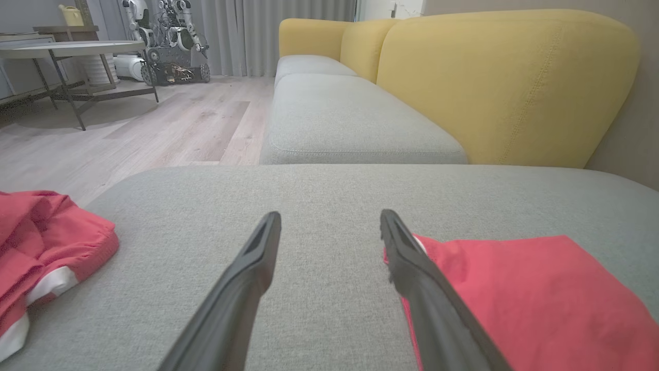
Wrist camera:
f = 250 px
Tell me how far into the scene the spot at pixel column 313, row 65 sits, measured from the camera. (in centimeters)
Roughly 194.2 cm from the viewpoint.
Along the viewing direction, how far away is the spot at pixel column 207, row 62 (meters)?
Depth: 3.256 m.
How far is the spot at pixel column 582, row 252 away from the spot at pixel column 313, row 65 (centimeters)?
Just about 199.9 cm.
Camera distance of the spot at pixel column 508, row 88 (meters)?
It's roughly 0.610 m from the lens.
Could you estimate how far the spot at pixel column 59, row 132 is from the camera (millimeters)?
It's roughly 1457 mm from the lens.
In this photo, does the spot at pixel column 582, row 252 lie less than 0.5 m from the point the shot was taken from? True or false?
true
